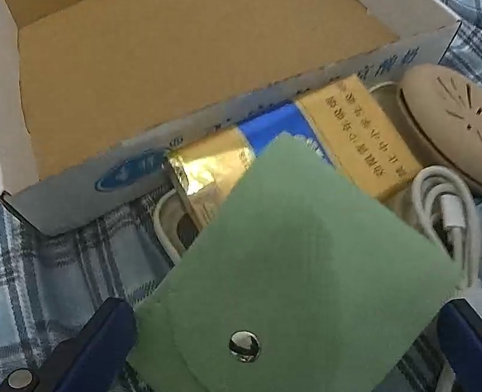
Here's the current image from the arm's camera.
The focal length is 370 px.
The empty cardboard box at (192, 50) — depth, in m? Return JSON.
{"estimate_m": 0.195}

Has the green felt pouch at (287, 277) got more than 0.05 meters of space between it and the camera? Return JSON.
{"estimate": true}

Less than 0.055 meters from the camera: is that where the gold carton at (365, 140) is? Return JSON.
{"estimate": false}

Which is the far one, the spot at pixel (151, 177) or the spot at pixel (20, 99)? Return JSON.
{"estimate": "spot at pixel (20, 99)"}

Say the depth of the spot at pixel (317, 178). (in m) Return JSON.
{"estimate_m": 0.117}

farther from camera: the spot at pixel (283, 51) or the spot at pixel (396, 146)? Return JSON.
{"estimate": "spot at pixel (283, 51)"}

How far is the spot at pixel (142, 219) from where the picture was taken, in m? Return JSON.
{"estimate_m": 0.144}

